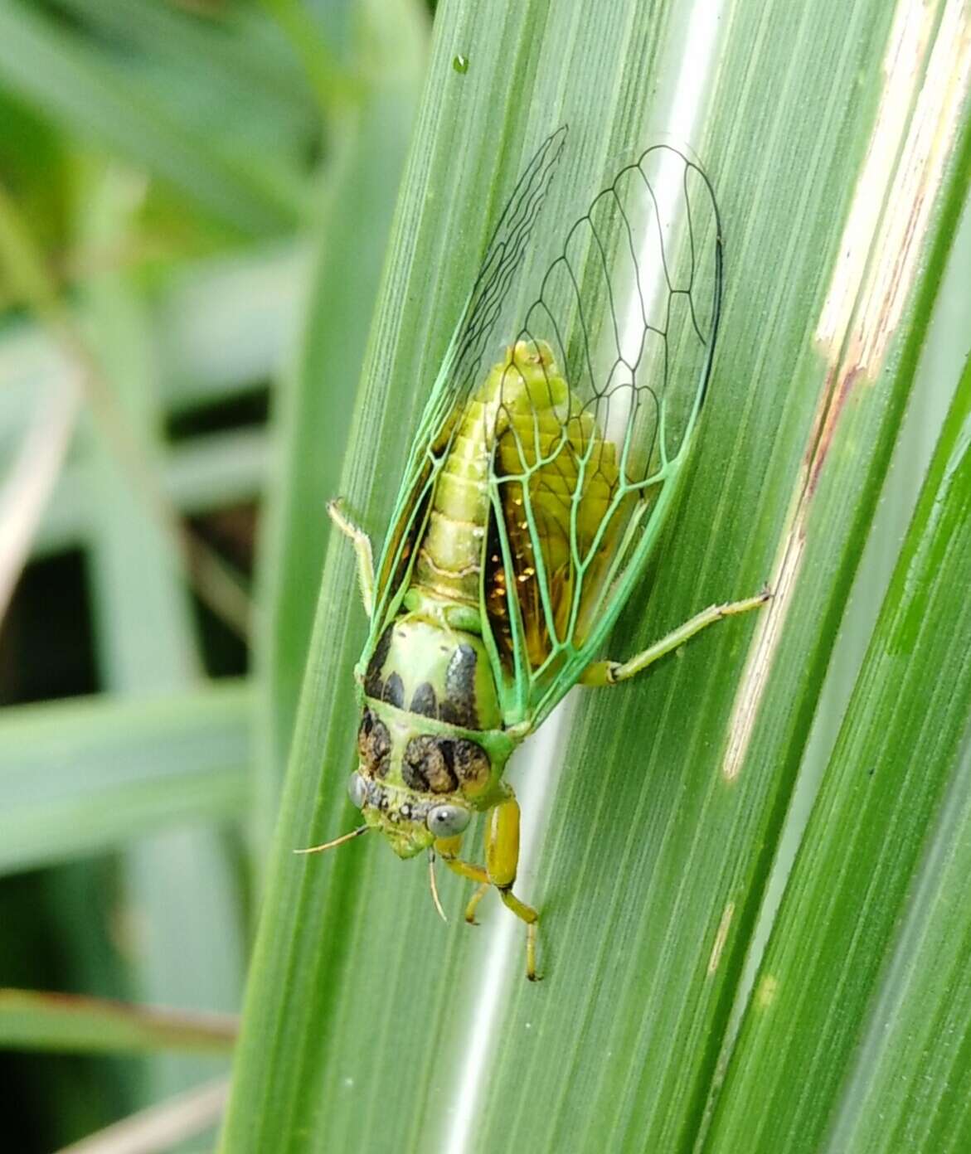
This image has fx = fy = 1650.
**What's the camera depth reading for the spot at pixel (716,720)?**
Depth: 1.6 inches.

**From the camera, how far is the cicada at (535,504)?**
1.9 inches, roughly.

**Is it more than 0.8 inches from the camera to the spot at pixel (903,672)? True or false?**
true

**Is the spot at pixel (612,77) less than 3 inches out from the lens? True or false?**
true

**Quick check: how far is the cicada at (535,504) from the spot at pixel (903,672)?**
Around 0.5 inches, point to point.

